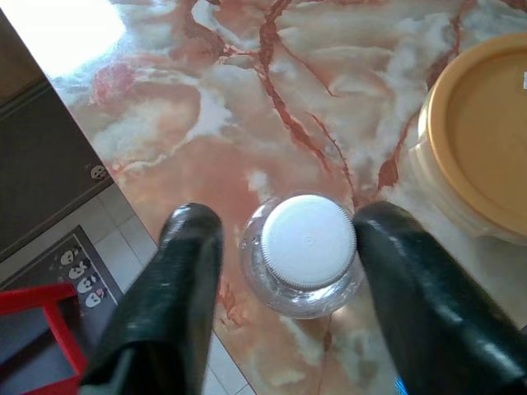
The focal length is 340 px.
Q: How wide do my fingers need to spread to hold the white lid located at column 308, row 232, in cm?
A: 2.6cm
Q: So how far away from us is the red stool located at column 44, row 296 in this picture, in cm?
A: Estimated at 88.2cm.
Q: What distance is the white lid located at column 308, row 232 from the camera at, in cm?
A: 9.5cm from the camera.
Q: If you stretched a string from the white lid located at column 308, row 232 straight to the red stool located at column 44, row 296, how long would it be, in cm?
A: Somewhere around 102.4cm.
